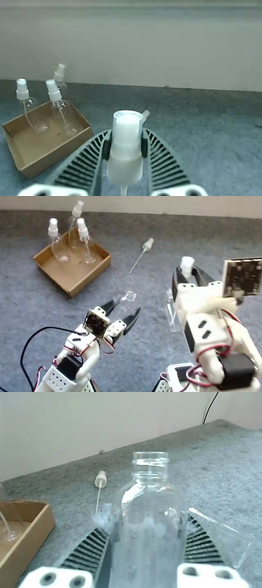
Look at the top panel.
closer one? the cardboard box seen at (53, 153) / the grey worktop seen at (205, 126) the cardboard box
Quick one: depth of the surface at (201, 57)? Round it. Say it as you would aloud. nineteen inches
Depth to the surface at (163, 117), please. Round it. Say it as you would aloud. eighteen inches
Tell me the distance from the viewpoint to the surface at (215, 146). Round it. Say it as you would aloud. fifteen inches
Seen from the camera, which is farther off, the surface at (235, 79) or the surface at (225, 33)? the surface at (235, 79)
